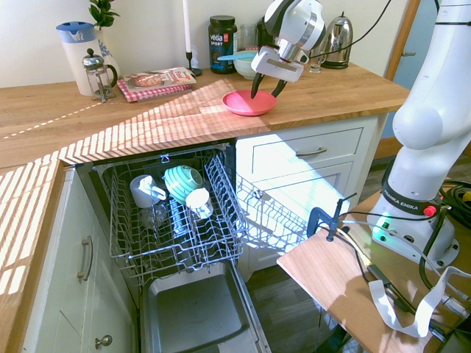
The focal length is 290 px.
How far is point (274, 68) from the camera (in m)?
0.97
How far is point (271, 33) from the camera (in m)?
0.83
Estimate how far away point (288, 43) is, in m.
0.92
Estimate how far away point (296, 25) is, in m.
0.80
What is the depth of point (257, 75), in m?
0.99
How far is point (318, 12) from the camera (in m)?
0.83
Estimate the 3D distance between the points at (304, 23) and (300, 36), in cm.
3.4
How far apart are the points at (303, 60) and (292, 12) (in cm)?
21.8
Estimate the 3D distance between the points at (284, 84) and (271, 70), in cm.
9.3
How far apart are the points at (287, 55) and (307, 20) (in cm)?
14.4
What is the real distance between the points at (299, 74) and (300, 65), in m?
0.04
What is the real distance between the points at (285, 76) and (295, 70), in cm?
4.4
